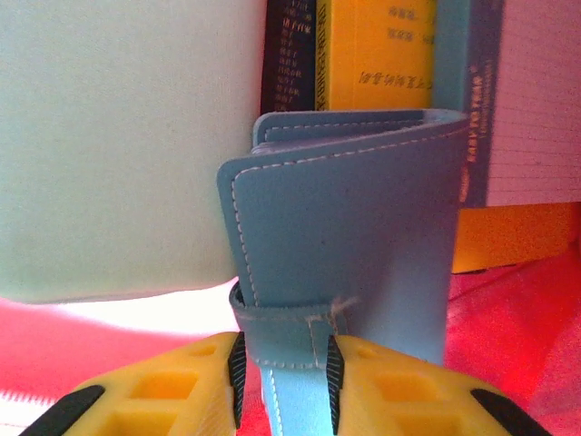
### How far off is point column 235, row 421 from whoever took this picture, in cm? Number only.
8.4

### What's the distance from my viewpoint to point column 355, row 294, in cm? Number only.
10.1

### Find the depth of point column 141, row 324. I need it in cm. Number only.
15.4

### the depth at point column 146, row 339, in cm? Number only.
15.5

